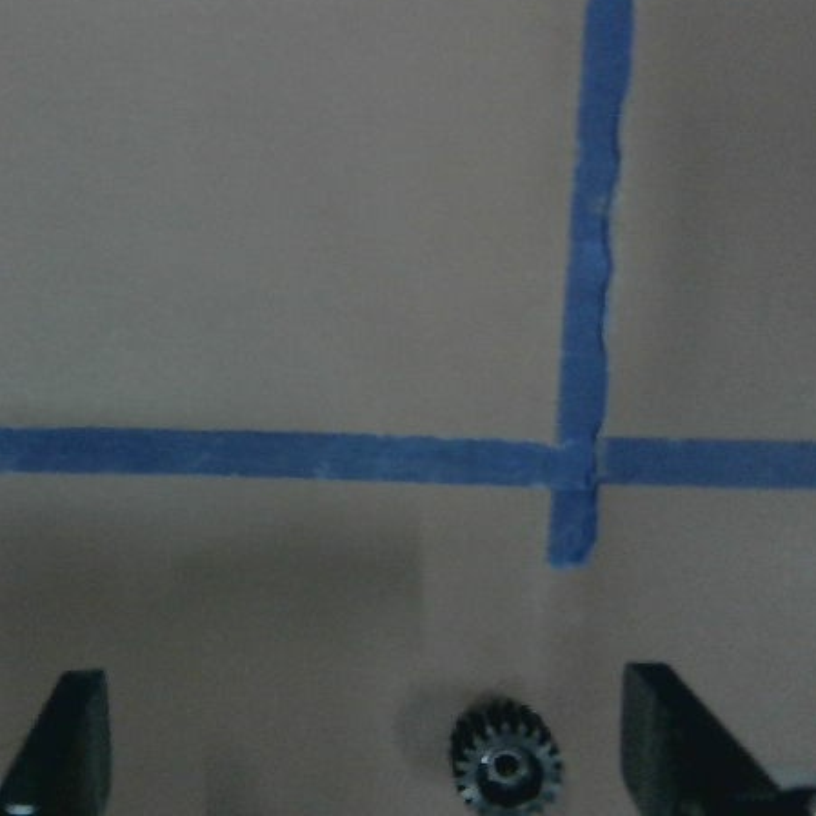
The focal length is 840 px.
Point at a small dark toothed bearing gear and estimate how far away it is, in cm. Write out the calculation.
Location: (504, 753)
Edge pixels: (451, 757), (560, 757)
Size in the image = 560 - 451 = 109 px
Real size: about 2.2 cm
Distance from the camera = focal length * real size / size in the image = 840 * 2.2 / 109 = 17.0 cm
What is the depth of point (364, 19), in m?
0.17
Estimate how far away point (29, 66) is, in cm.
17.7
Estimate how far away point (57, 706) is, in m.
0.13
